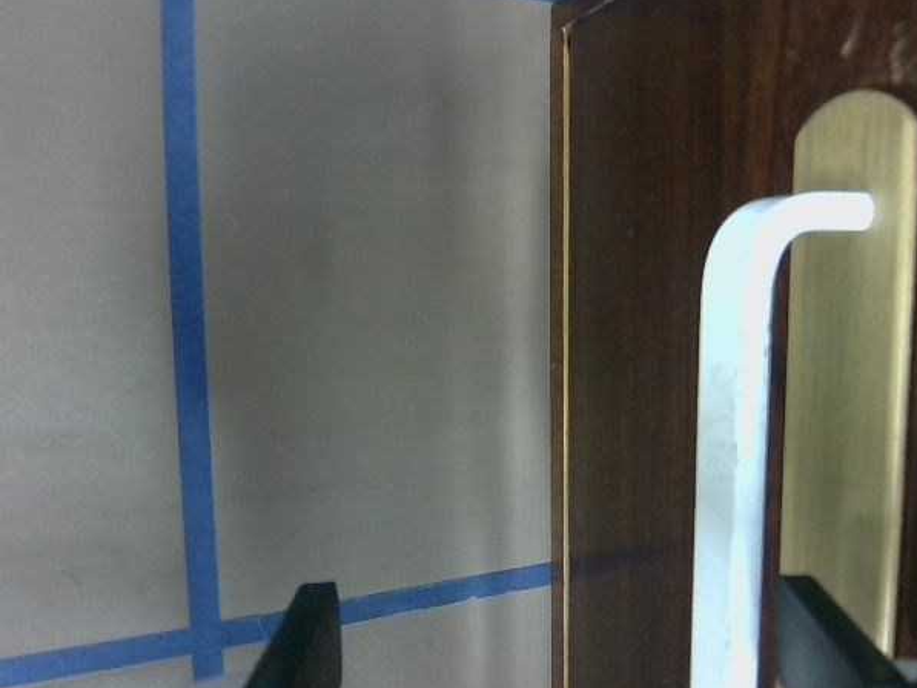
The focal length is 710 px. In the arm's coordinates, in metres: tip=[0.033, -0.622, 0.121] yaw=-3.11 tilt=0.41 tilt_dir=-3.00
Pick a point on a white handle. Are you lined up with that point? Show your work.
White handle: at (736, 458)
Where the gripper would land: (400, 469)
Gap right in the picture ≈ 0.024 m
Gap up in the picture ≈ 0.035 m
Picture right, in the arm's axes = (cos(yaw), sin(yaw)) = (cos(-3.11), sin(-3.11)) = (-1.000, -0.032)
Picture up, in the arm's axes = (-sin(yaw), cos(yaw)) = (0.032, -1.000)
Move = gap right * picture right + gap up * picture up = 0.024 * (-1.000, -0.032) + 0.035 * (0.032, -1.000) = (-0.023, -0.036) m
New position = tip + move = (0.033, -0.622) + (-0.023, -0.036) = (0.010, -0.658) m
Length of the move = sqrt((-0.023)^2 + (-0.036)^2) = 0.043 m
Lined up (within 0.02 m)? 0.043 >= 0.02, so no
